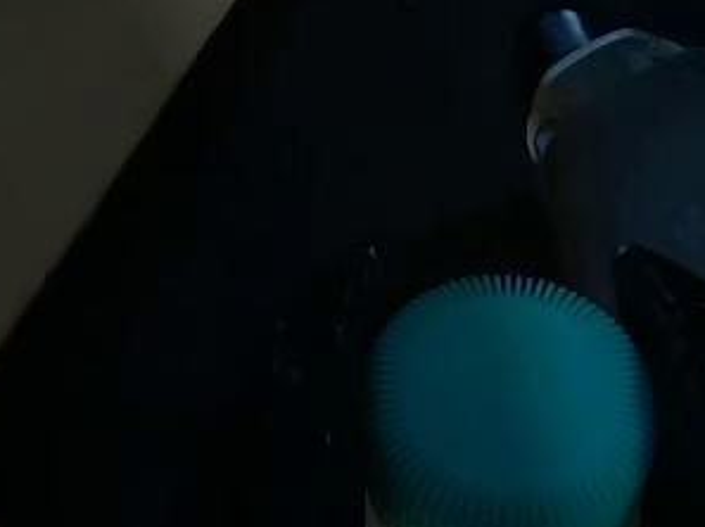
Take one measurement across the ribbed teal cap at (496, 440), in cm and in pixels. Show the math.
Physical size ≈ 2.5 cm
Opposite edges: (373, 440), (649, 440)
Size in the image = 649 - 373 = 276 px
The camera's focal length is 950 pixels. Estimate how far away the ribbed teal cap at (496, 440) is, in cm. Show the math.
Depth = focal length · physical size / size in the image = 950 · 2.5 / 276 = 8.6 cm
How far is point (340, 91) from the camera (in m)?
0.620
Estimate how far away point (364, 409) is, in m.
0.087
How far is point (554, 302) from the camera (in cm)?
9.4
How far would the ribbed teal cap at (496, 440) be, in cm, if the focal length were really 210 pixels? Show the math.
Depth = focal length · physical size / size in the image = 210 · 2.5 / 276 = 1.9 cm
